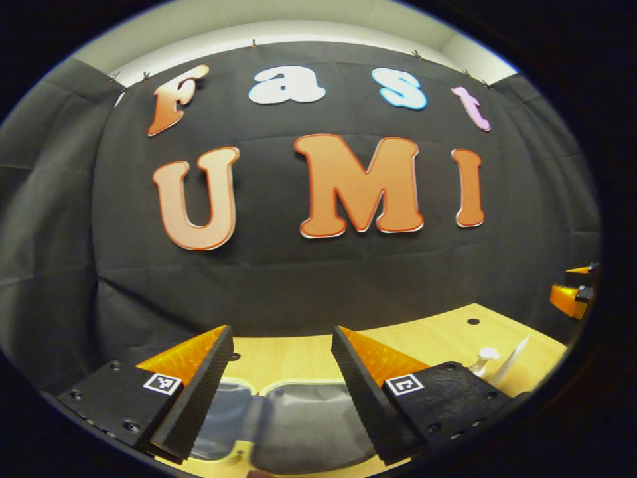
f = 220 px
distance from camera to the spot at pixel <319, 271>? Roughly 62.9cm from the viewpoint.
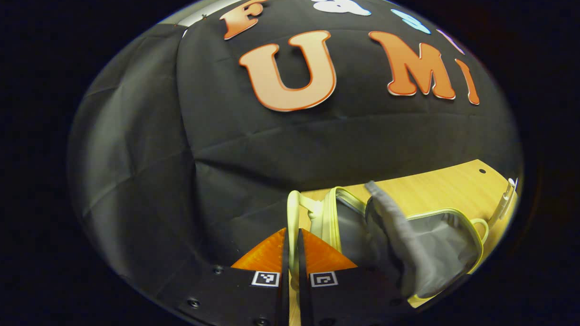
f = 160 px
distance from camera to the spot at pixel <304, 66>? Roughly 43.1cm from the viewpoint.
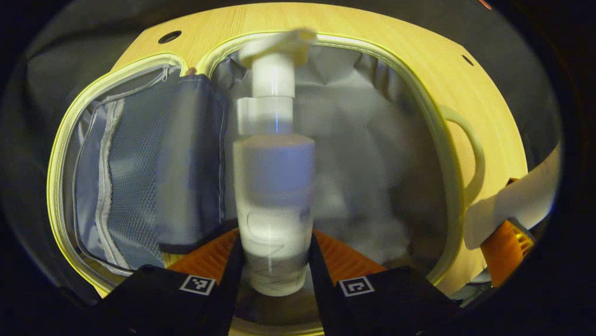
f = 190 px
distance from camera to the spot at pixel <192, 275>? Roughly 6.7cm from the viewpoint.
